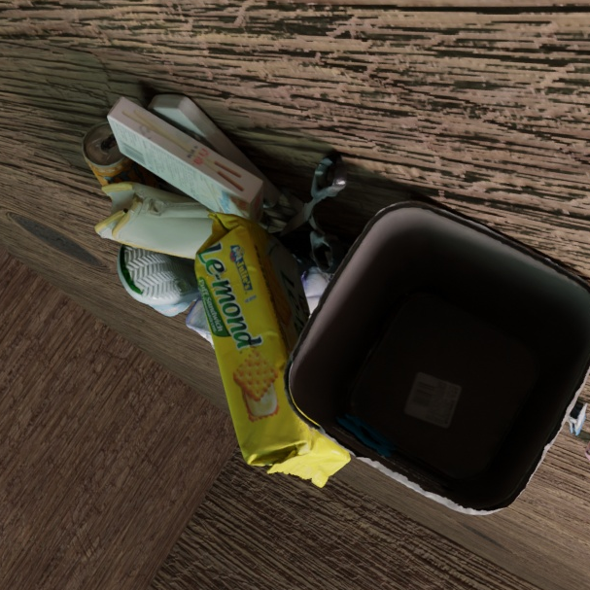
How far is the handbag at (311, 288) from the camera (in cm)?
102.2
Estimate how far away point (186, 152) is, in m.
0.820
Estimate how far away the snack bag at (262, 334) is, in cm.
81.2
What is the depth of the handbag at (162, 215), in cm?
94.3
